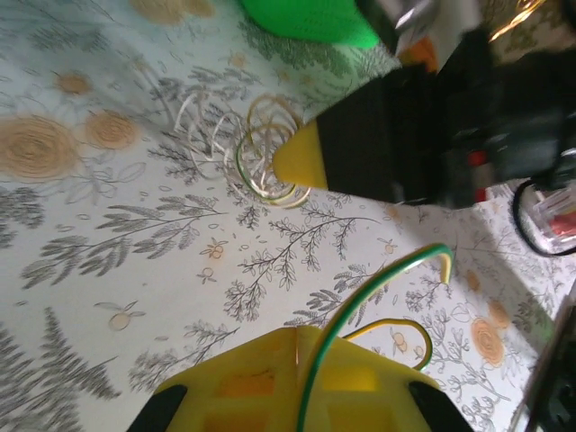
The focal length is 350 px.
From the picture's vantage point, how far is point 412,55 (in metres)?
0.486

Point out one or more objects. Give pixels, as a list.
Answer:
- thin green-and-yellow cord (369, 285)

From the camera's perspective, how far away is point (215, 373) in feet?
0.225

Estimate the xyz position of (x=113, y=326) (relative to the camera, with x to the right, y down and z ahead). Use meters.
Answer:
(-0.084, 0.052, 0.165)

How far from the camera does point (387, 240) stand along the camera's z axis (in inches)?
11.68

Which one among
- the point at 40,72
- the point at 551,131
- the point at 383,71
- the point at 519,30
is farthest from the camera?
the point at 519,30

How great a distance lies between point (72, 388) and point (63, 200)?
91 mm

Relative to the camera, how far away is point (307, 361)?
0.234 ft

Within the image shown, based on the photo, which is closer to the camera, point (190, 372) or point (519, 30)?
point (190, 372)

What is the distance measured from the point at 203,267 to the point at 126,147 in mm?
88

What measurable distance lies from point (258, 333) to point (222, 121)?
156 millimetres

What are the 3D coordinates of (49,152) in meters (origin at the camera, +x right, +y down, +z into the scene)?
(-0.130, -0.035, 0.188)

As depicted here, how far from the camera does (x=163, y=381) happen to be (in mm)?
165

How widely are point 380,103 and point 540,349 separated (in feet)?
1.075

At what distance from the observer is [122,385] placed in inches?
6.15

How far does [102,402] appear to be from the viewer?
0.491ft

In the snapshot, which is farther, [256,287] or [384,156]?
[256,287]

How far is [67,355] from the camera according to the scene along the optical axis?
151 mm
